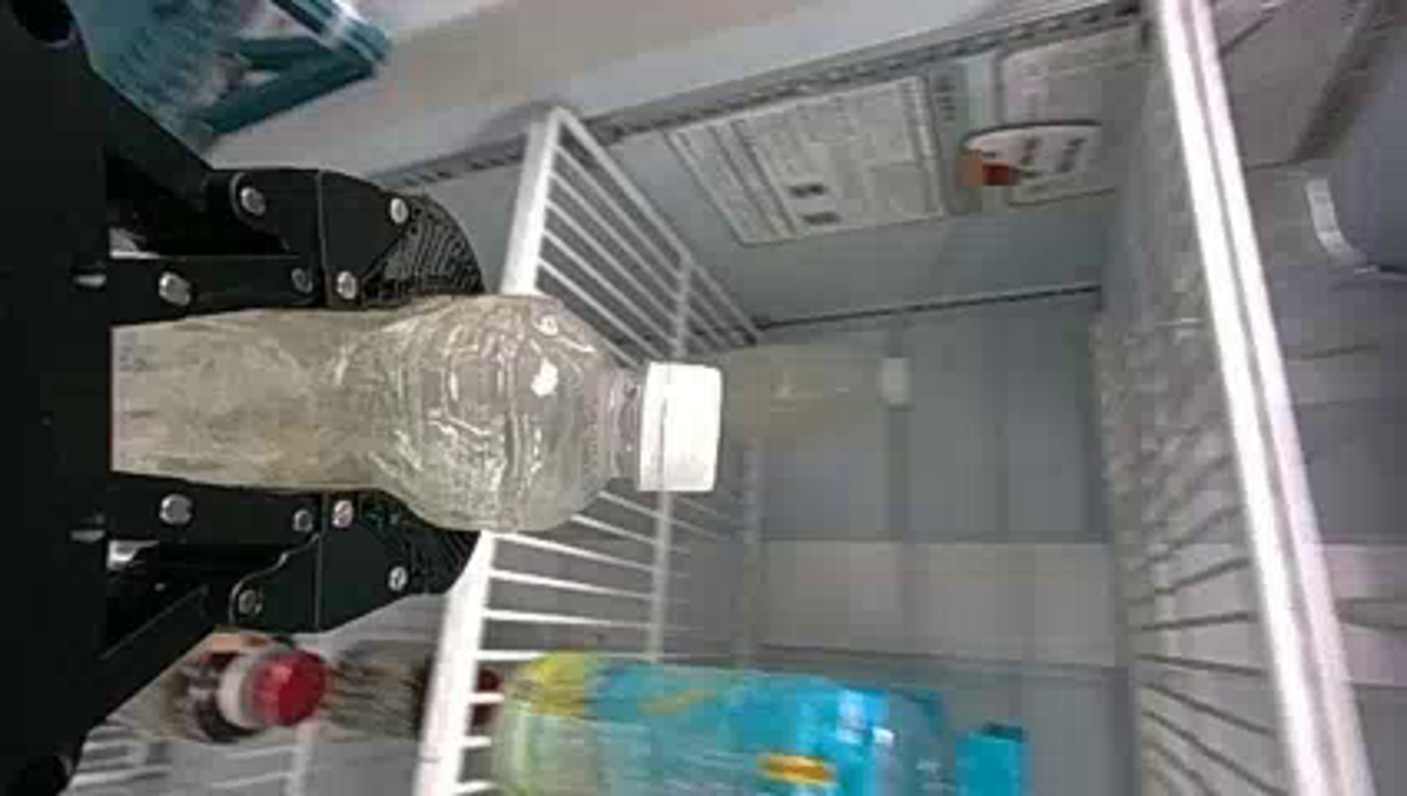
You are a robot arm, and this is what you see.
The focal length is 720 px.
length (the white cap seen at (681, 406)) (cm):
3
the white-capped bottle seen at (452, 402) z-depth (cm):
14
